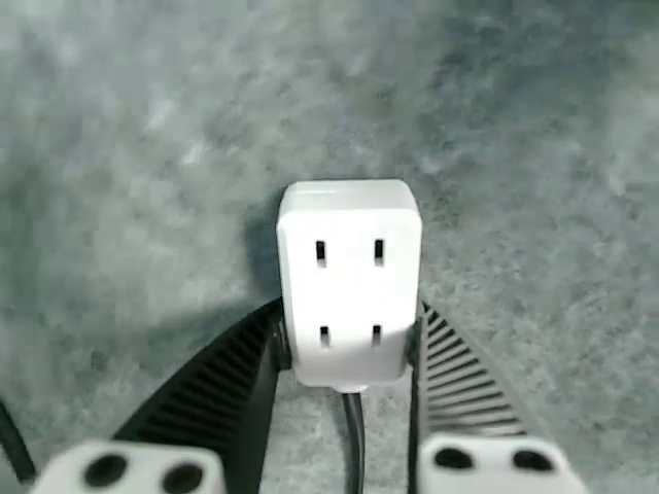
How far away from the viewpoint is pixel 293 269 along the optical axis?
0.342 feet

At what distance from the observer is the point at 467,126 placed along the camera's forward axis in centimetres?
10.4

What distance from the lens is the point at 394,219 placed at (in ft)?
0.320

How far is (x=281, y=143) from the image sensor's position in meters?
0.105

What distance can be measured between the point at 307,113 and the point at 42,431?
0.132 m

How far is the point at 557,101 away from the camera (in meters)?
0.102

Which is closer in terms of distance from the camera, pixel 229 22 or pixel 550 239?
pixel 229 22

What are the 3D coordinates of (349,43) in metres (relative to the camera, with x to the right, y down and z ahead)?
(0.004, -0.042, 0.096)

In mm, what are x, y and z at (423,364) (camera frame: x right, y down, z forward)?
(20, 24, 97)

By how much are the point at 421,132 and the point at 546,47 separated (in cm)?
3.0

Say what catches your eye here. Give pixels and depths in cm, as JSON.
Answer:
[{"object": "outlet block", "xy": [349, 258], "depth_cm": 10.3}]

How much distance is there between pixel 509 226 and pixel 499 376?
40 mm

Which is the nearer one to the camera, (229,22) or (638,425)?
(229,22)

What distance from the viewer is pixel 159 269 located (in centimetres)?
11.9

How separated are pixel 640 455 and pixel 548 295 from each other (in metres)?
0.079

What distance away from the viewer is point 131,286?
122mm

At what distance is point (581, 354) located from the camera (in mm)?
135
